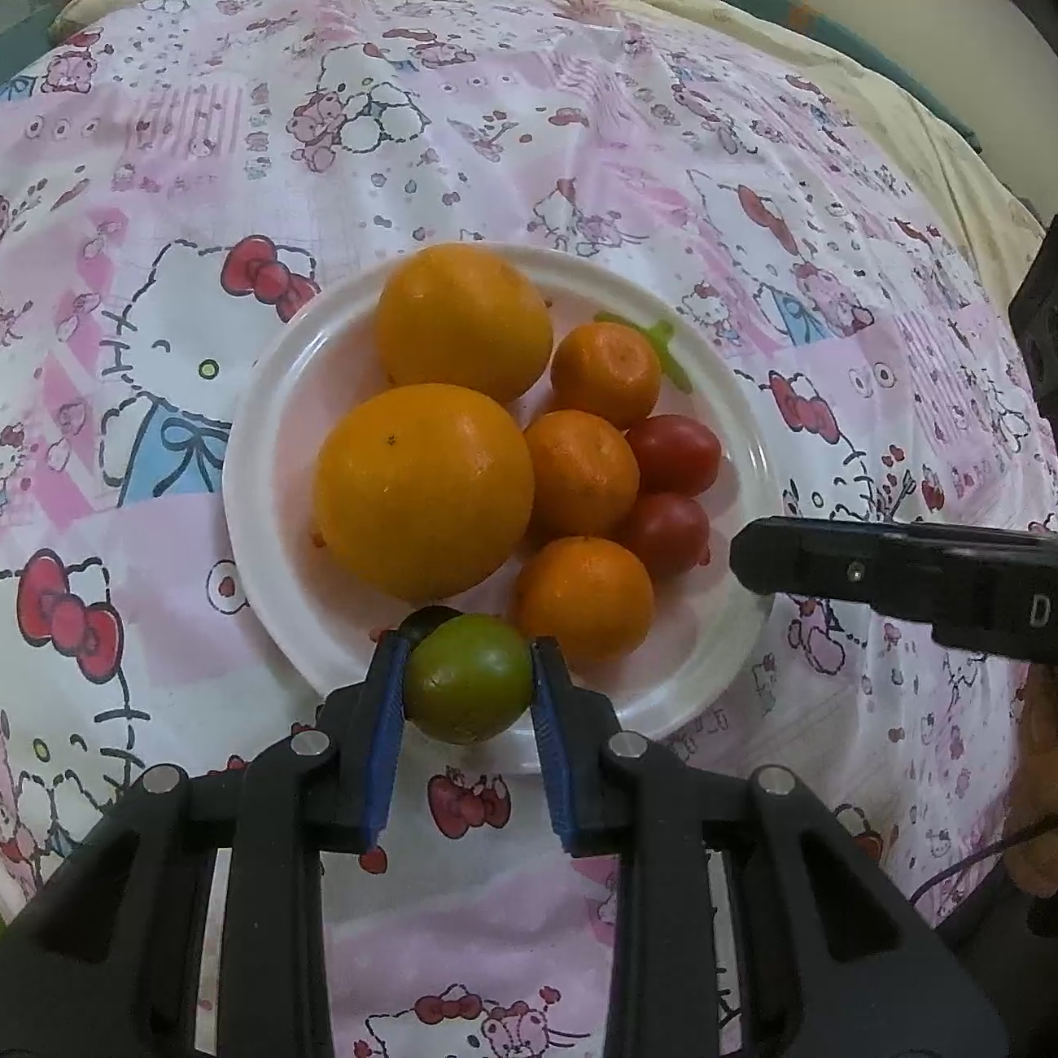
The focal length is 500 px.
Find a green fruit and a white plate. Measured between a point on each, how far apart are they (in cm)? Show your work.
Green fruit: at (468, 688), depth ≈ 10.4 cm
White plate: at (285, 456), depth ≈ 15.6 cm
Offset in the image plane ≈ 8.3 cm
Depth offset = 15.6 − 10.4 = 5.2 cm
Total distance = √(offset in the image plane² + depth offset²) = √(8.3² + 5.2²) = 9.8 cm
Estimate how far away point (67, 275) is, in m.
0.153
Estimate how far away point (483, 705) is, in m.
0.104
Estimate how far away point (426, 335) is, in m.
0.147
